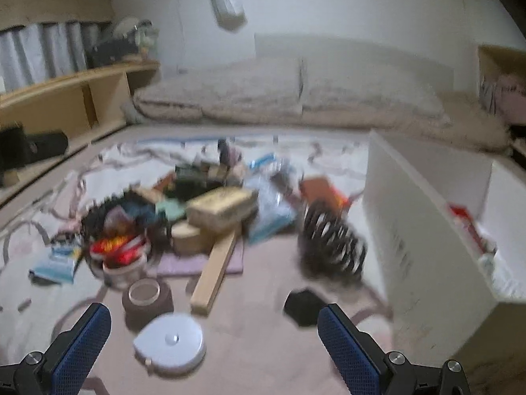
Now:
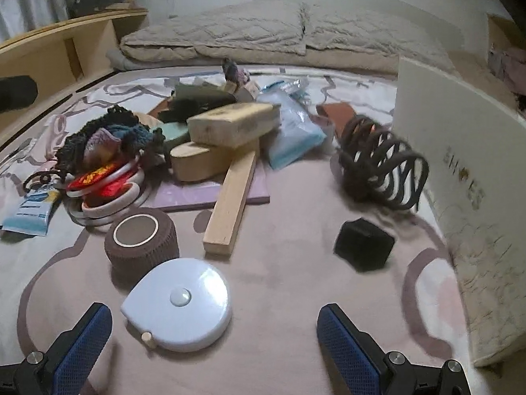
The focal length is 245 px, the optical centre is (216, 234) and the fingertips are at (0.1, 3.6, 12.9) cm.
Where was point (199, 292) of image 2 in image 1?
[184, 336]
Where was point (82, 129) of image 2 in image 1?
[103, 204]
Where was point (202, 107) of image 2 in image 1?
[199, 187]
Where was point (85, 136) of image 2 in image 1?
[105, 210]
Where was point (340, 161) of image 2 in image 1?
[303, 238]
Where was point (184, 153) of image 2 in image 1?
[181, 234]
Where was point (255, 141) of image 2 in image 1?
[236, 223]
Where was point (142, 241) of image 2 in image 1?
[148, 300]
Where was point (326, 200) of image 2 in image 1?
[287, 272]
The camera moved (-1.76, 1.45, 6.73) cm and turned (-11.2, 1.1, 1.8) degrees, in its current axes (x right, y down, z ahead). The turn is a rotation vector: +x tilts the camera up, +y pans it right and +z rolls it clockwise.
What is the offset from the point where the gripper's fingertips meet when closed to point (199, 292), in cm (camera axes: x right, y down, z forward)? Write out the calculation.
Match in image 1: (184, 336)
Lens distortion: too large to triangulate
Estimated depth ≈ 11.9 cm
Right of the camera = (x − centre x) × depth / focal length = (199 − 216) × 11.9 / 245 = -0.8 cm
Down from the camera = (y − centre y) × depth / focal length = (292 − 234) × 11.9 / 245 = 2.8 cm
Offset = (right, down, depth) − fingertips = (-0.8, 2.8, 11.9) − (0.1, 3.6, 12.9) = (-0.9, -0.8, -1.0) cm
If I closed now, would that point be between the fingertips? yes
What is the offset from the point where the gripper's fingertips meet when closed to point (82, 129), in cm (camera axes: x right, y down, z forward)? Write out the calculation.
Match in image 1: (103, 204)
Lens distortion: too large to triangulate
Estimated depth ≈ 19.6 cm
Right of the camera ≈ -13.0 cm
Down from the camera ≈ -10.2 cm
Offset = (right, down, depth) − fingertips = (-13.0, -10.2, 19.6) − (0.1, 3.6, 12.9) = (-13.1, -13.8, 6.7) cm
If I closed now, would that point be between the fingertips? no
